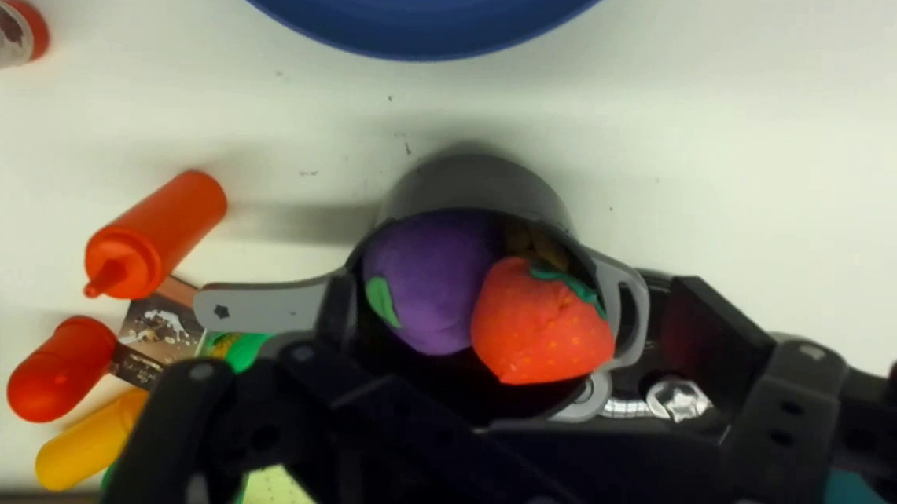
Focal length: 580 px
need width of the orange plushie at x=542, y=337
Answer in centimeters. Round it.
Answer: about 5 centimeters
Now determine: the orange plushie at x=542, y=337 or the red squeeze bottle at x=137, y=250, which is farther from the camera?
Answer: the red squeeze bottle
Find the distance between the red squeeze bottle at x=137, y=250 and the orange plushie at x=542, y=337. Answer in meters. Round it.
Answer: about 0.17 meters
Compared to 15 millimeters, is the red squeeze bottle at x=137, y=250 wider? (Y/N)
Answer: Y
